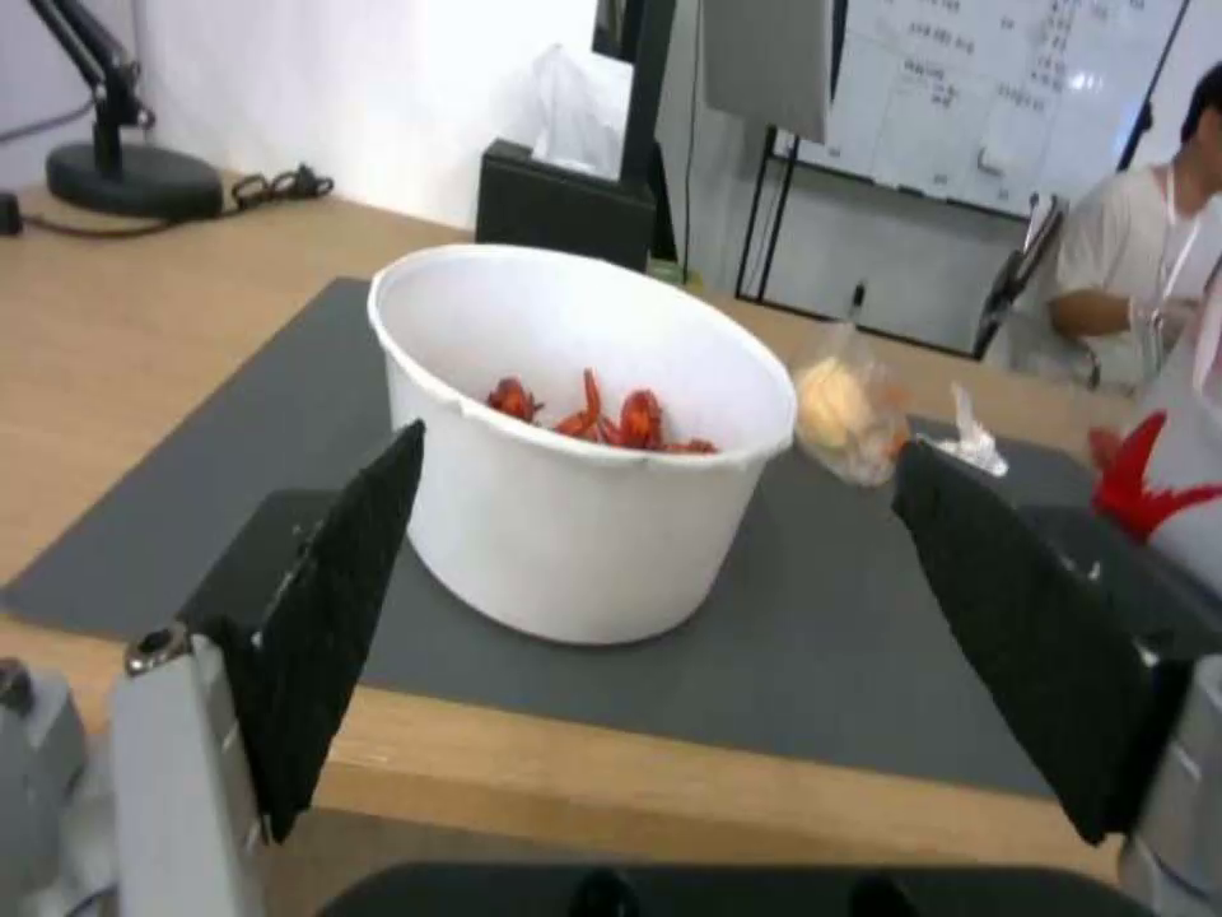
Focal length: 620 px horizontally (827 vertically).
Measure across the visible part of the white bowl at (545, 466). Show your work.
True size ~ 21.8 cm
Opposite edges: (493, 617), (614, 267)
Size in the image = sqrt((614 - 493)**2 + (617 - 267)**2) = 370 px
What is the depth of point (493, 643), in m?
0.29
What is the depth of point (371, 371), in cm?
45.5
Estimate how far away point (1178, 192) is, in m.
1.86
